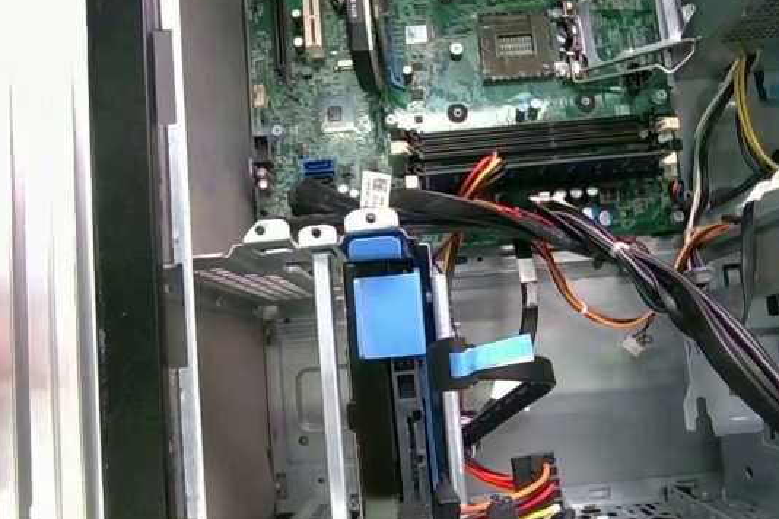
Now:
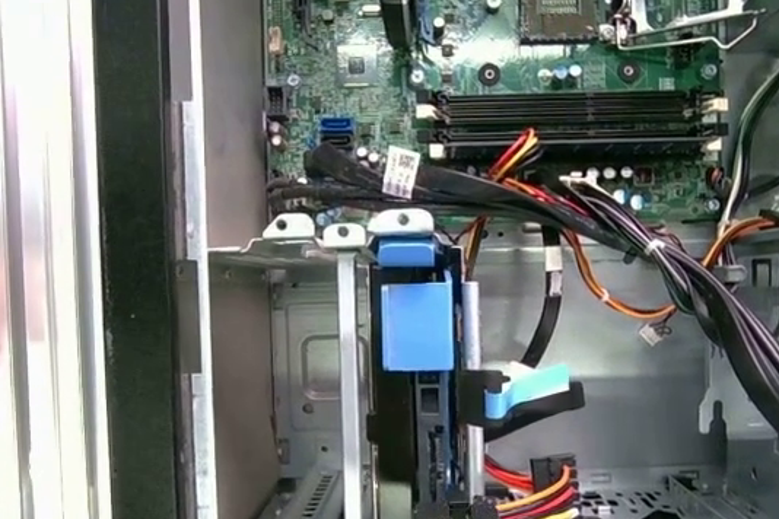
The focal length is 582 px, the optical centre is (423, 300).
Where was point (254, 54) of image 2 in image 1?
[240, 108]
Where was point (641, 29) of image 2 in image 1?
[592, 63]
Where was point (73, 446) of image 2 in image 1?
[74, 495]
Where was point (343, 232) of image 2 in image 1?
[316, 233]
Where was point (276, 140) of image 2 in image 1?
[263, 184]
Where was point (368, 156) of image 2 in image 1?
[349, 192]
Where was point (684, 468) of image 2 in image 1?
[682, 478]
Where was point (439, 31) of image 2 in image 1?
[409, 77]
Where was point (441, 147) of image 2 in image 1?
[415, 179]
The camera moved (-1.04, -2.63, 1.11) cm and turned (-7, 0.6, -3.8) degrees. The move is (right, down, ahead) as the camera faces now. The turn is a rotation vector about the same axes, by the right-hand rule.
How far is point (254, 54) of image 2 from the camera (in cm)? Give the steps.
In image 1: (240, 108)
Lens distortion: small
Corrected for the turn = (240, 108) rotated by (7, -0.6, 3.8) degrees = (240, 12)
Parallax in y = 12 - 54 = -42 px
Pixels from centre = 12 - 300 = -288 px
Depth = (focal length · move down - pixels from centre · move ahead) / parallax = (582 · (-2.63) - (-288) · 1.11) / (-42) = (-1530.66 - (-319.68)) / (-42) = -1210.98 / (-42) = 28.8 cm
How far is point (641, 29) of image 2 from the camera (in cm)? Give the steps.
In image 1: (592, 63)
Lens distortion: small
Corrected for the turn = (592, 63) rotated by (7, -0.6, 3.8) degrees = (614, -11)
Parallax in y = -11 - 29 = -40 px
Pixels from centre = -11 - 300 = -311 px
Depth = (focal length · move down - pixels from centre · move ahead) / parallax = (582 · (-2.63) - (-311) · 1.11) / (-40) = (-1530.66 - (-345.21)) / (-40) = -1185.45 / (-40) = 29.6 cm
